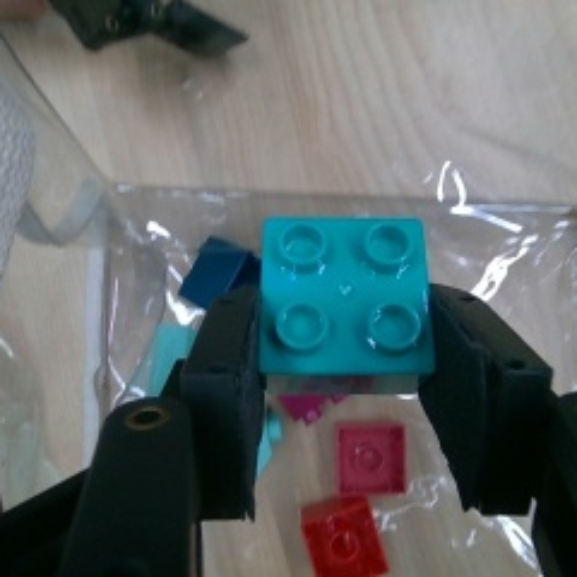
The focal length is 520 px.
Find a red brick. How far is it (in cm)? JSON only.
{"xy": [342, 537], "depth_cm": 22.5}
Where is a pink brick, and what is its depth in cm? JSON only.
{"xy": [371, 457], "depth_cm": 23.7}
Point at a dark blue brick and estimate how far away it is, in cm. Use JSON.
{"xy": [215, 265], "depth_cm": 22.7}
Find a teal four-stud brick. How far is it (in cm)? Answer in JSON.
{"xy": [344, 299], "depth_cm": 10.3}
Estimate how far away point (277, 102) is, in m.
0.26
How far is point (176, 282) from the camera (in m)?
0.25
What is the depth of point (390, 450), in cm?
23.7
